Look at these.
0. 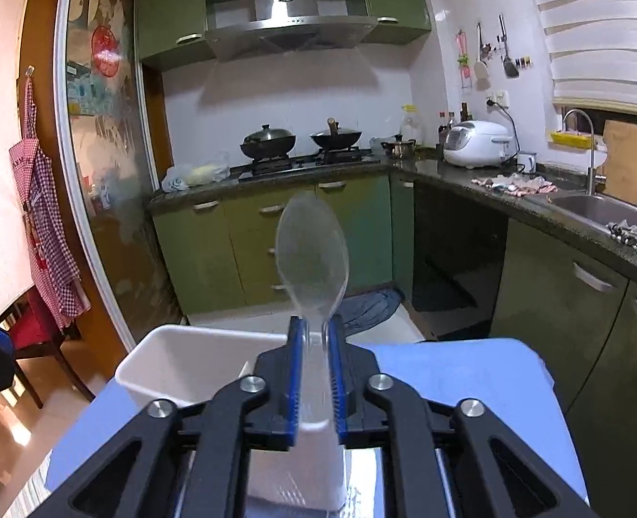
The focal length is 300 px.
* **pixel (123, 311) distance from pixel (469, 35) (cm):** 221.6
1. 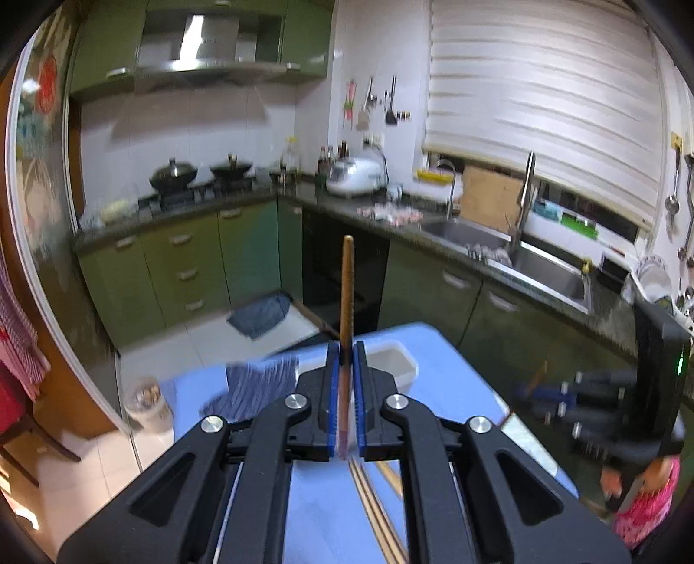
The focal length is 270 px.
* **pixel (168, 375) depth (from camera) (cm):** 121.8
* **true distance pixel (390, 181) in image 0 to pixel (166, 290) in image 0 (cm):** 136.1
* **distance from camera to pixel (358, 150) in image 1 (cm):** 168.7
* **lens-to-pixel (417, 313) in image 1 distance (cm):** 104.7
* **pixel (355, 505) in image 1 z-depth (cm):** 27.7
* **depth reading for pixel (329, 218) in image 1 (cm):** 126.7
